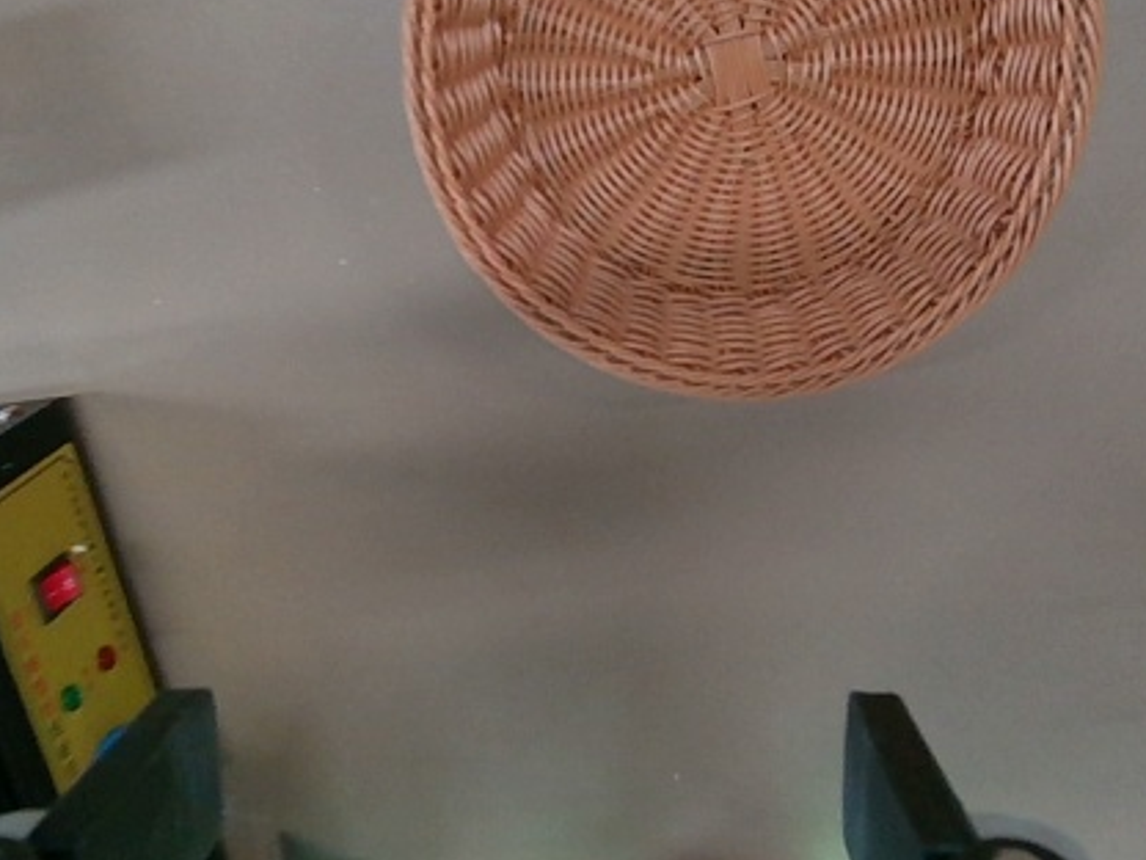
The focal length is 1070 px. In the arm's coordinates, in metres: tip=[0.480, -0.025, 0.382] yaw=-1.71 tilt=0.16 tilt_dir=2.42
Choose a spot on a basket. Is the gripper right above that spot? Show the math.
Basket: pixel (747, 37)
Spot straight below the gripper: (654, 250)
Offset right in the image: about 0.042 m
Offset up in the image: about 0.099 m
Image right, in the arm's axes = (cos(yaw), sin(yaw)) = (cos(-1.71), sin(-1.71)) = (-0.139, -0.990)
Image up, in the arm's axes = (-sin(yaw), cos(yaw)) = (0.990, -0.139)
Move = offset right * image right + offset up * image up = 0.042 * (-0.139, -0.990) + 0.099 * (0.990, -0.139) = (0.092, -0.055) m
New position = tip + move = (0.480, -0.025) + (0.092, -0.055) = (0.572, -0.080) m
Length of the move = sqrt(0.092^2 + (-0.055)^2) = 0.107 m
Lined up (within 0.02 m)? 0.107 >= 0.02, so no
